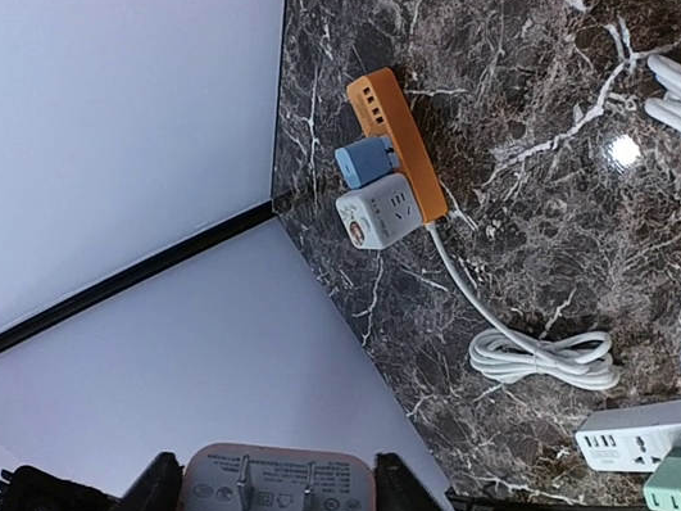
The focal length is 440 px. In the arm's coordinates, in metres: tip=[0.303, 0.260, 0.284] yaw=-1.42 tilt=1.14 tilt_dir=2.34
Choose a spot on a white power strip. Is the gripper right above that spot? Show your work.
White power strip: at (618, 439)
Going straight down, the gripper lands at: (279, 474)
Error right in the image: about 0.135 m
Error up in the image: about -0.204 m (measured parallel to the ground, though from here the point appears above the landing spot)
Image right, in the arm's axes = (cos(yaw), sin(yaw)) = (cos(-1.42), sin(-1.42)) = (0.150, -0.989)
Image up, in the arm's axes = (-sin(yaw), cos(yaw)) = (0.989, 0.150)
Move = error right * image right + error up * image up = 0.135 * (0.150, -0.989) + (-0.204) * (0.989, 0.150) = (-0.182, -0.164) m
Target = tip + move = (0.303, 0.260) + (-0.182, -0.164) = (0.121, 0.096) m
Distance to move = sqrt((-0.182)^2 + (-0.164)^2) = 0.245 m
Lined up (within 0.02 m)? 0.245 >= 0.02, so no
